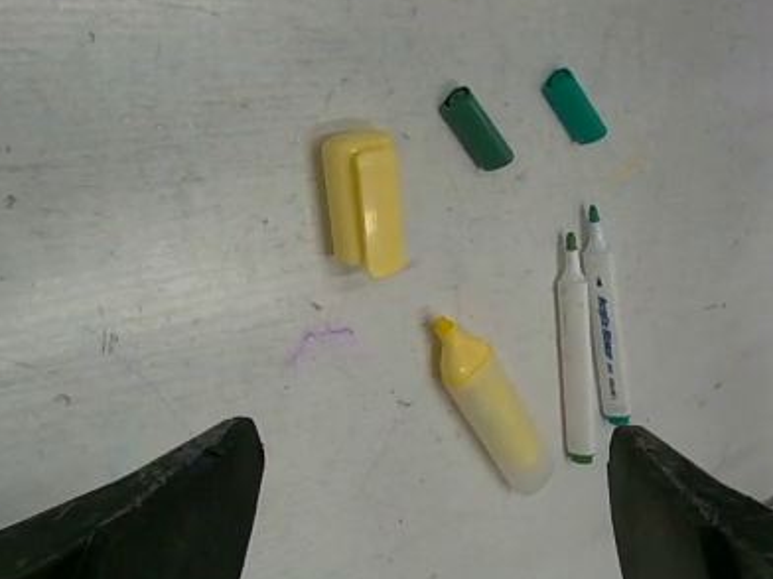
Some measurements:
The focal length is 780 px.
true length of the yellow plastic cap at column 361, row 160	0.044 m
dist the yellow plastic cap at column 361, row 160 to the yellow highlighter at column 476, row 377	0.098 m
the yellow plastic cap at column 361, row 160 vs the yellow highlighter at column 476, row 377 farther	The yellow highlighter
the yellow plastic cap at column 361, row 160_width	0.022 m
